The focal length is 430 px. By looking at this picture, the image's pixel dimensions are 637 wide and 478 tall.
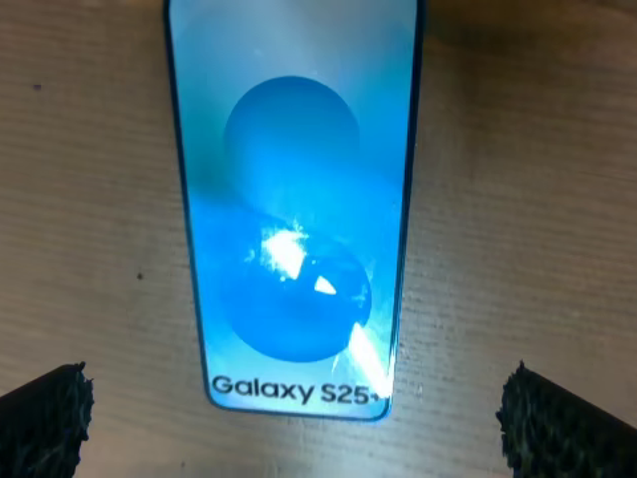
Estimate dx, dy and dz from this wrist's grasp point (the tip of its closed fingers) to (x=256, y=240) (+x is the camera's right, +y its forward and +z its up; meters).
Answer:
(-0.016, 0.053, 0.033)

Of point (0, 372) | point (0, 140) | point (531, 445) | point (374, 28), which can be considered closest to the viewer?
point (531, 445)

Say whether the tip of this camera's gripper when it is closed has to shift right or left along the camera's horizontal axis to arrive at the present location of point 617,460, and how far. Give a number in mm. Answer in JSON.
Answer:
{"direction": "right", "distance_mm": 49}

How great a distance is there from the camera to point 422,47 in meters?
0.133

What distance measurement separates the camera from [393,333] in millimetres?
158

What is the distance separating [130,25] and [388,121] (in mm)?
87

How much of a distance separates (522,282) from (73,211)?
16.8cm

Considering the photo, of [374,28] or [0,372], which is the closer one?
[374,28]

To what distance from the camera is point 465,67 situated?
0.134m

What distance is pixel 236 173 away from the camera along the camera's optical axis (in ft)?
0.457

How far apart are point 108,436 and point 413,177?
18.1 cm

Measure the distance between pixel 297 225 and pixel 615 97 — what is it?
10.5cm

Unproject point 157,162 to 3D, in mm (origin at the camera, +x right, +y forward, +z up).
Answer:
(-57, 149, 27)

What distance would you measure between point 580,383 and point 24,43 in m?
0.237

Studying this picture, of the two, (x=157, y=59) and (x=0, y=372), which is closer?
(x=157, y=59)

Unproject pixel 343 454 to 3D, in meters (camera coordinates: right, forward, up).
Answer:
(0.011, 0.193, -0.097)

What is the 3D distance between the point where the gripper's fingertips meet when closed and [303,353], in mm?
69

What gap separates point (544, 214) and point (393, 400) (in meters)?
0.094

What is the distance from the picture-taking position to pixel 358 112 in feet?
0.429

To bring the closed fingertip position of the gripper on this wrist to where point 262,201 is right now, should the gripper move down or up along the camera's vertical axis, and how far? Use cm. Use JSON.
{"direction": "up", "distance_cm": 4.6}

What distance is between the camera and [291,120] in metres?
0.133

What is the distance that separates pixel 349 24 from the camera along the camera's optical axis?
0.123 meters

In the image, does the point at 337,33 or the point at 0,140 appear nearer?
the point at 337,33

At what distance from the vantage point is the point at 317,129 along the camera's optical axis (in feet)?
0.437

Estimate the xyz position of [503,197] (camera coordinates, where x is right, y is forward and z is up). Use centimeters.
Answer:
(6.2, 14.8, 1.4)

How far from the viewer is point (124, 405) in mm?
190

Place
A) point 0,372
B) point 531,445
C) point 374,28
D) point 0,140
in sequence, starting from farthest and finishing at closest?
point 0,372, point 0,140, point 374,28, point 531,445
